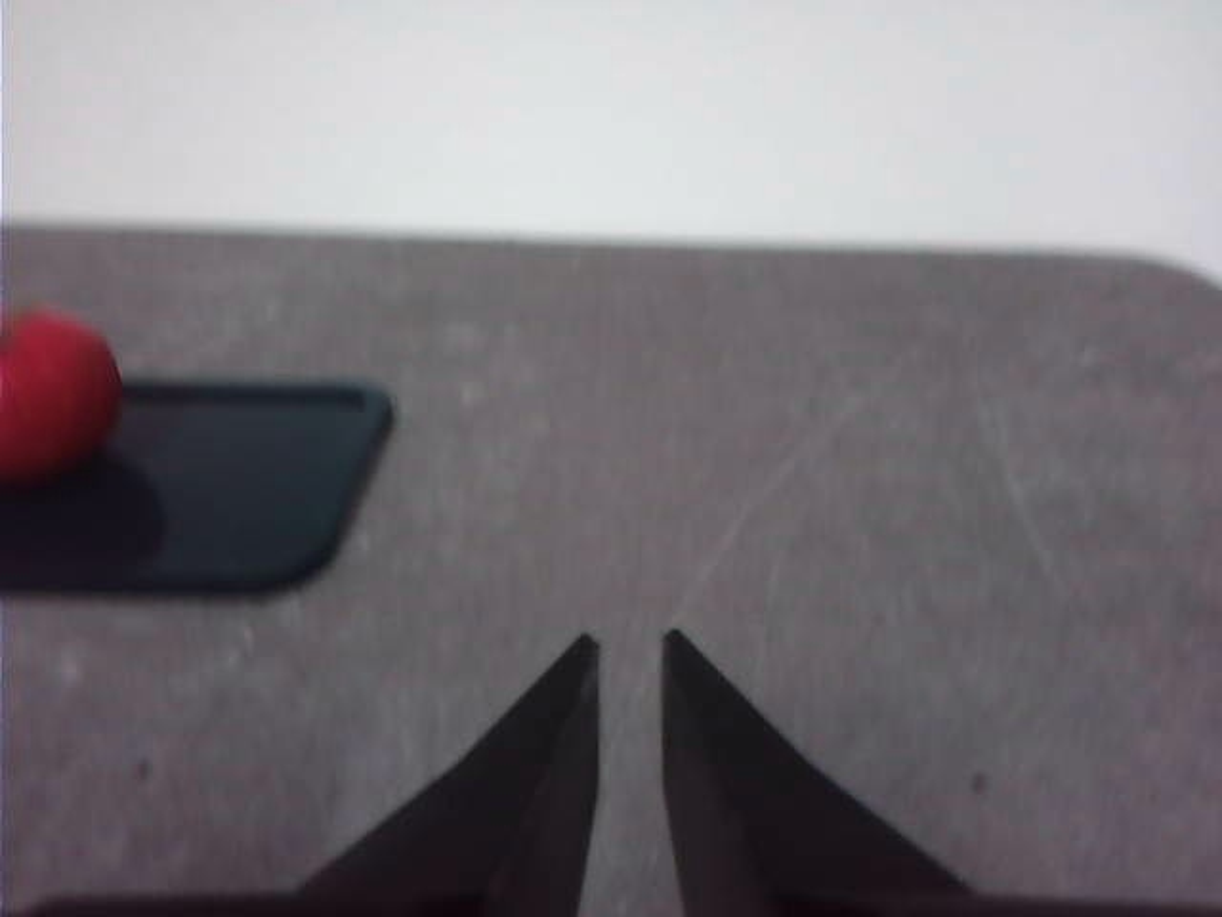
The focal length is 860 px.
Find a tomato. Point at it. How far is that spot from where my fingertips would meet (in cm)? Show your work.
Where the fingertips would meet: pixel (633, 662), depth ~ 12.3 cm
Tomato: pixel (52, 394), depth ~ 34.2 cm
Ahead = object depth - fingertip depth = 34.2 - 12.3 = 21.9 cm
Right of the fingertips ~ -22.8 cm
Down from the fingertips ~ -5.4 cm
Straight-line distance = sqrt(ahead**2 + right**2 + down**2) = sqrt(21.9**2 + (-22.8)**2 + (-5.4)**2) = 32.1 cm
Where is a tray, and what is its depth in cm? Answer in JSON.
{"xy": [230, 499], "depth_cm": 36.5}
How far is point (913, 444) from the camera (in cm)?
44.1
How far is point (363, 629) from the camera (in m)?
0.309
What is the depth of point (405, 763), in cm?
26.1
